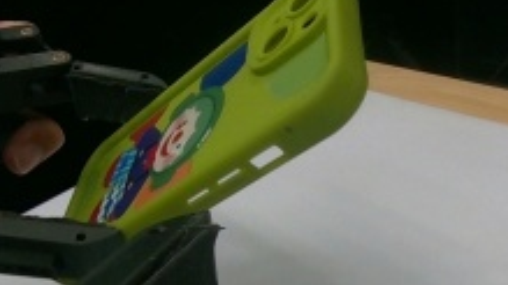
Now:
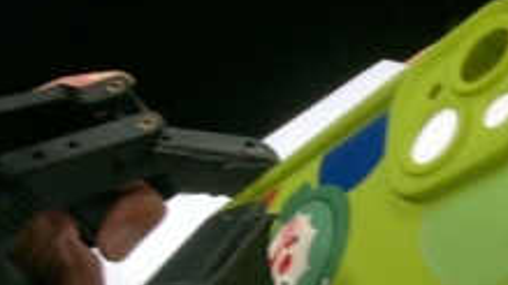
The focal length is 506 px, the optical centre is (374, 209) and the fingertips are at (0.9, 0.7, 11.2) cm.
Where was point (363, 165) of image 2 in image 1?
[232, 70]
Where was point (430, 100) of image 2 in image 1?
[274, 25]
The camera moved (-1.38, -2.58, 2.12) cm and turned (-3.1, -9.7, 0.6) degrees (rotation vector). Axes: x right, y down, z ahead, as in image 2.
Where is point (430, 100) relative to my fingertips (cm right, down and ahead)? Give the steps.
Match in image 1: (274, 25)
Lens distortion: small
Corrected for the turn = (274, 25) rotated by (3.1, 9.7, -0.6) degrees = (358, -2)
Disparity in y = -2 − 100 = -102 px
Pixels from centre = -2 − 209 = -211 px
Depth = (focal length × move down − pixels from centre × move ahead) ÷ disparity = (506 × (-2.58) − (-211) × 2.12) ÷ (-102) = (-1305.48 − (-447.32)) ÷ (-102) = -858.16 ÷ (-102) = 8.4 cm
Right of the camera = (x − centre x) × depth ÷ focal length = (430 − 374) × 8.4 ÷ 506 = 0.9 cm
Down from the camera = (y − centre y) × depth ÷ focal length = (100 − 209) × 8.4 ÷ 506 = -1.8 cm
Offset = (right, down, depth) − fingertips = (0.9, -1.8, 8.4) − (0.9, 0.7, 11.2) = (0.0, -2.5, -2.8) cm
Between the fingers? no
